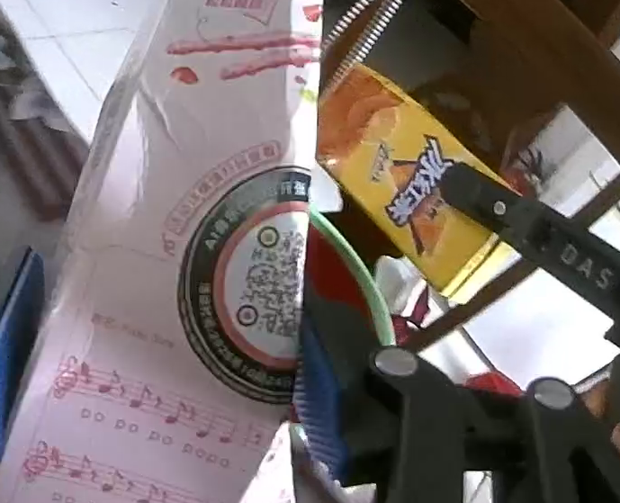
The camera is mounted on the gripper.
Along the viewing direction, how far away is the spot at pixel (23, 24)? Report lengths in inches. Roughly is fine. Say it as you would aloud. Fifty-four inches.
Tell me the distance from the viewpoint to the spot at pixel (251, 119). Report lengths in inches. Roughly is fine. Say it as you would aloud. Four inches.
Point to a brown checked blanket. No brown checked blanket visible.
